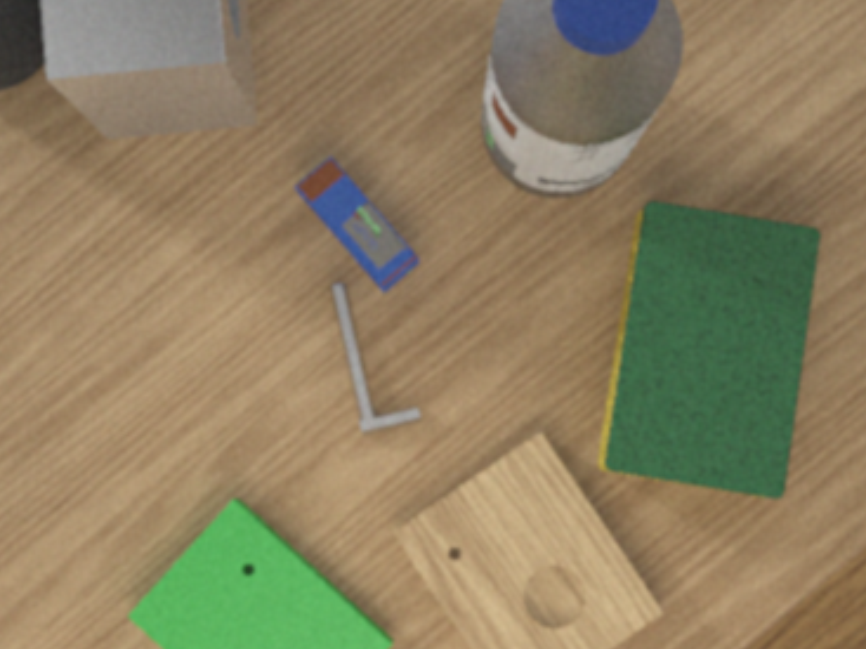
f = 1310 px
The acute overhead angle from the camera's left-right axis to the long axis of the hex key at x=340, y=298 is 77 degrees.
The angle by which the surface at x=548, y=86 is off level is 60 degrees.
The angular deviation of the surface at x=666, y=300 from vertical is 90 degrees.
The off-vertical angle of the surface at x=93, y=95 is 0 degrees.
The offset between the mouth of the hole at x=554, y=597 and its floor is 0.6cm.
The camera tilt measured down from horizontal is 84 degrees.
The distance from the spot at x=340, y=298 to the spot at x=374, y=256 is 2.3cm.
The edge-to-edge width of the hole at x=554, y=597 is 2.4cm.
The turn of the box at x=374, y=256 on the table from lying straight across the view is 49 degrees.
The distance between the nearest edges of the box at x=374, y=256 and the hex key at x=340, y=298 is 0.9cm.
